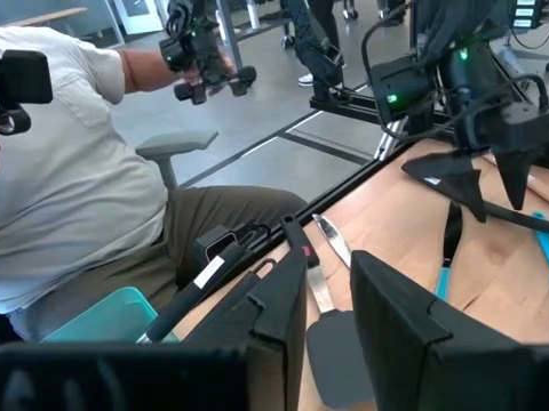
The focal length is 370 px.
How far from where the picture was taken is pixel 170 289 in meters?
0.801

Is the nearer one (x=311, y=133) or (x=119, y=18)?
(x=311, y=133)

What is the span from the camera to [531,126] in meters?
0.334

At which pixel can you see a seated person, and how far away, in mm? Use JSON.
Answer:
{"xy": [58, 171], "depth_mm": 642}

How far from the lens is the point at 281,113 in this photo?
2962mm

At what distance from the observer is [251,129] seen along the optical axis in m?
2.834

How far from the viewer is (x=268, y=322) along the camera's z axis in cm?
6.5

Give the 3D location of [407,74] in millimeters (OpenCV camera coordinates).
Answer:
(152, -149, 412)

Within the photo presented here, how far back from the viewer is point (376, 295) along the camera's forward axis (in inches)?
3.27

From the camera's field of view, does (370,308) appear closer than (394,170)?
Yes

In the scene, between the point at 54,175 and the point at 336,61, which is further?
the point at 336,61

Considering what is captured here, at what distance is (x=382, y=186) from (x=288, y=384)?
51.1cm

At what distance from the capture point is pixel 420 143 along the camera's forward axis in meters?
0.634

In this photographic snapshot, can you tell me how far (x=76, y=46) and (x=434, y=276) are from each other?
2.406 ft

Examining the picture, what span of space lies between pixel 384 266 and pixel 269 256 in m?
0.400

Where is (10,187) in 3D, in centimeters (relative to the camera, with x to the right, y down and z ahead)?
(-40.6, -2.7, 59.4)

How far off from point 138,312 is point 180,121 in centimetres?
305.4

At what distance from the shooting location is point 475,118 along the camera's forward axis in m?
0.382
